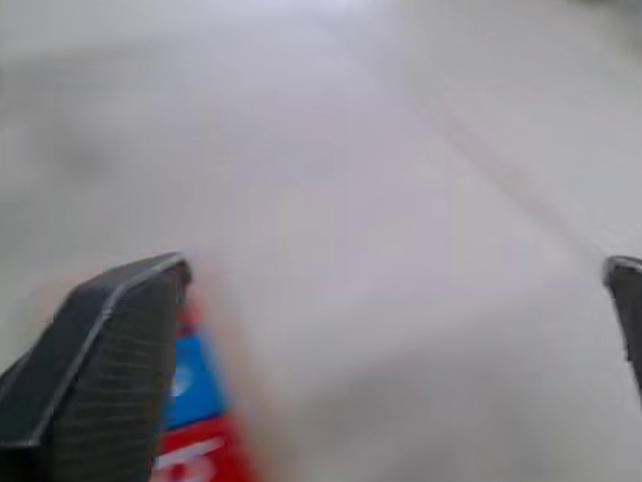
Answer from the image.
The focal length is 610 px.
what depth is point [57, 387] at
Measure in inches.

About 2.4 in.

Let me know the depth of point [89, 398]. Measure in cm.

About 6.5 cm.

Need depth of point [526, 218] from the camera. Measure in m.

About 0.256 m.

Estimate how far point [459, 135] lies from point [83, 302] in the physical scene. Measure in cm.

About 25.3 cm.

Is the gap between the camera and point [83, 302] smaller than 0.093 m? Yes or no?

Yes.

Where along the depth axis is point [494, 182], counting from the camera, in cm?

About 27.4 cm.

